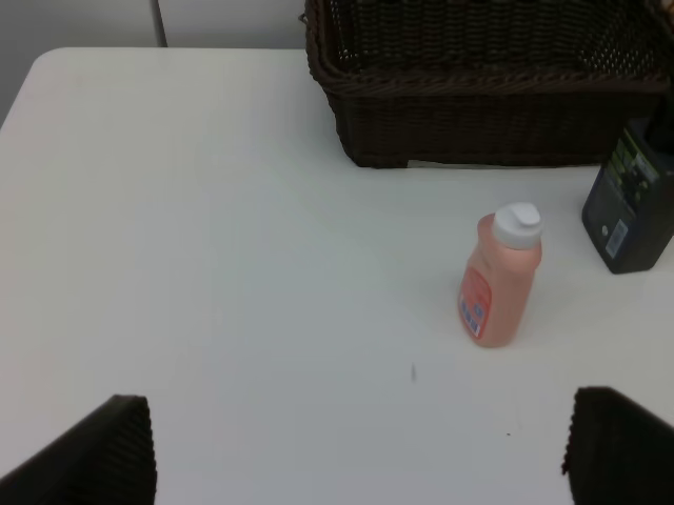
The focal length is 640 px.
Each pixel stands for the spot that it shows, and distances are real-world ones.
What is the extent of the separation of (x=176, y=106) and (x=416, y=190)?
24.6 centimetres

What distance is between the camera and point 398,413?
0.407m

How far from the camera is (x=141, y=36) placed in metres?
0.706

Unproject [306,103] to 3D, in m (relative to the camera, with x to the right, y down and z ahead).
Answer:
(-0.028, -0.140, 0.618)

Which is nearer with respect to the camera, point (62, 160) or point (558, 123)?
point (558, 123)

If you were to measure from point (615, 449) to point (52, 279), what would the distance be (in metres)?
0.452

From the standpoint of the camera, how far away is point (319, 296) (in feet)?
1.536

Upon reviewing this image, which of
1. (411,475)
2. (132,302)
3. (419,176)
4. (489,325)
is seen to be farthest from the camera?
(419,176)

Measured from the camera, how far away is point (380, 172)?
556 millimetres

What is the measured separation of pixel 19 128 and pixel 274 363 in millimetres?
344

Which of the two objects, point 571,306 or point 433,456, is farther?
point 571,306

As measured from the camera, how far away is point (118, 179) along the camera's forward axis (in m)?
0.544

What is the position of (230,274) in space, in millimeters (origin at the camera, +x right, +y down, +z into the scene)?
(-80, 19, 480)

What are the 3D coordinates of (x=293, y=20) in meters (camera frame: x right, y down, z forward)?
(-0.047, -0.248, 0.700)

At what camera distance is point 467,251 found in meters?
0.498

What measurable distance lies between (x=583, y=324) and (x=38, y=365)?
0.373m

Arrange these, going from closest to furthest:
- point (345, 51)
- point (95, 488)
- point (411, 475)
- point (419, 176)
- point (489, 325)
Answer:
point (95, 488), point (411, 475), point (489, 325), point (419, 176), point (345, 51)

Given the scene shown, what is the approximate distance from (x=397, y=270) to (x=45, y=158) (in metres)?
0.322

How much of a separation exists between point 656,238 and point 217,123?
1.246 feet

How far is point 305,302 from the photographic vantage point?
0.464 metres

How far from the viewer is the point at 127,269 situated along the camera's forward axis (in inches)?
18.93

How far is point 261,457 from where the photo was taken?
0.388 m

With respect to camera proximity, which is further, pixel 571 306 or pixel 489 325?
pixel 571 306
